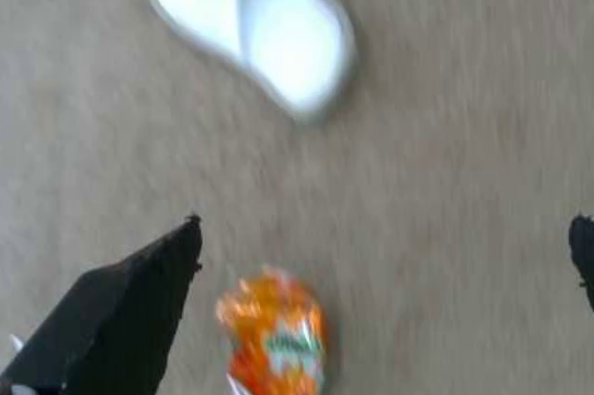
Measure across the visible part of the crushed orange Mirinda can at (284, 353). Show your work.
Real size ~ 7.6 cm
Endpoints: (230, 363), (326, 346)
Size in pixels = sqrt((326 - 230)**2 + (363 - 346)**2) = 97 px
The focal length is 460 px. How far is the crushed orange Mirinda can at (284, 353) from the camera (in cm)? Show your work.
Depth = focal length * real size / size in pixels = 460 * 7.6 / 97 = 36.0 cm
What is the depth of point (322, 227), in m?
0.40
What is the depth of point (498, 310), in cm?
34.5
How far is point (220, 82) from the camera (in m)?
0.46
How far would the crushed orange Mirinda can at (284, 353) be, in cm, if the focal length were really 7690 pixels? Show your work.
Depth = focal length * real size / size in pixels = 7690 * 7.6 / 97 = 602.5 cm
